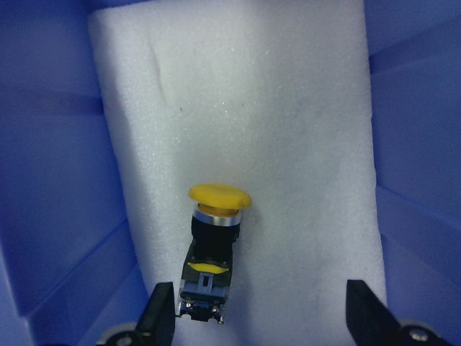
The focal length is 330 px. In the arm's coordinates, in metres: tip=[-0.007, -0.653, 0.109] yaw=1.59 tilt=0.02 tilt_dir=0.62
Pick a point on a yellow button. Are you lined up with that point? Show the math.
Yellow button: at (212, 249)
Spot straight below the gripper: (250, 245)
Gap right in the picture: about -0.024 m
Gap up in the picture: about 0.008 m
Picture right, in the arm's axes = (cos(yaw), sin(yaw)) = (cos(1.59), sin(1.59)) = (-0.019, 1.000)
Picture up, in the arm's axes = (-sin(yaw), cos(yaw)) = (-1.000, -0.019)
Move = gap right * picture right + gap up * picture up = -0.024 * (-0.019, 1.000) + 0.008 * (-1.000, -0.019) = (-0.008, -0.024) m
Goal = tip + move = (-0.007, -0.653) + (-0.008, -0.024) = (-0.015, -0.677) m
Distance to move = sqrt((-0.008)^2 + (-0.024)^2) = 0.025 m
Lined up (within 0.02 m)? 0.025 >= 0.02, so no
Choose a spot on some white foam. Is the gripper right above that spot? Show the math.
White foam: at (289, 109)
Spot straight below the gripper: (250, 245)
Gap right in the picture: about 0.026 m
Gap up in the picture: about 0.092 m
Picture right, in the arm's axes = (cos(yaw), sin(yaw)) = (cos(1.59), sin(1.59)) = (-0.019, 1.000)
Picture up, in the arm's axes = (-sin(yaw), cos(yaw)) = (-1.000, -0.019)
Move = gap right * picture right + gap up * picture up = 0.026 * (-0.019, 1.000) + 0.092 * (-1.000, -0.019) = (-0.092, 0.024) m
Goal = tip + move = (-0.007, -0.653) + (-0.092, 0.024) = (-0.099, -0.629) m
Distance to move = sqrt((-0.092)^2 + 0.024^2) = 0.095 m
Lined up (within 0.02 m)? 0.095 >= 0.02, so no
